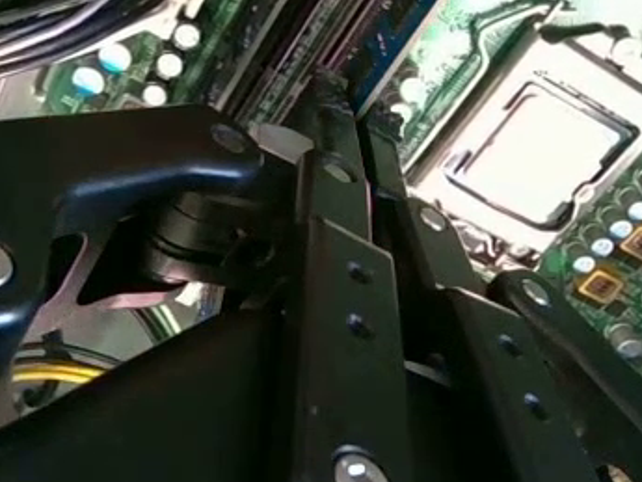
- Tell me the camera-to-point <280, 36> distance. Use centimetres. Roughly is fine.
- Its depth is about 17 cm.
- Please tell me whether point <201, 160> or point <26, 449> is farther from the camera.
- It would be point <201, 160>.
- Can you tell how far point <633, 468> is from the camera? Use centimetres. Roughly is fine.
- The camera is 10 cm from point <633, 468>.
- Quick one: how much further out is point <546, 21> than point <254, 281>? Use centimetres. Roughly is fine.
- Roughly 6 cm.
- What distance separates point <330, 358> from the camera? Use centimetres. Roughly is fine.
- Roughly 8 cm from the viewpoint.
